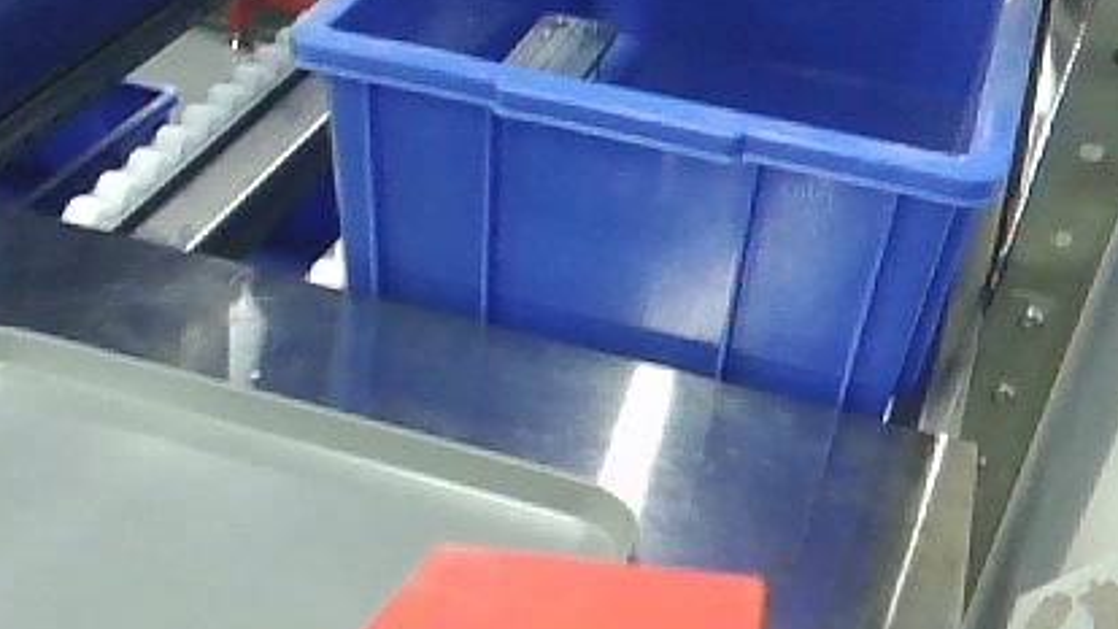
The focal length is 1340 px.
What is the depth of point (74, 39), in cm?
95.7
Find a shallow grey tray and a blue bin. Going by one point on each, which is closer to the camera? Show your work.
Shallow grey tray: pixel (41, 576), depth ≈ 51.1 cm
Blue bin: pixel (743, 203), depth ≈ 62.7 cm
Compare the depths: 51.1 < 62.7
Answer: shallow grey tray
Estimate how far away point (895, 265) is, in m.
0.623
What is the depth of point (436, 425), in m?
0.628
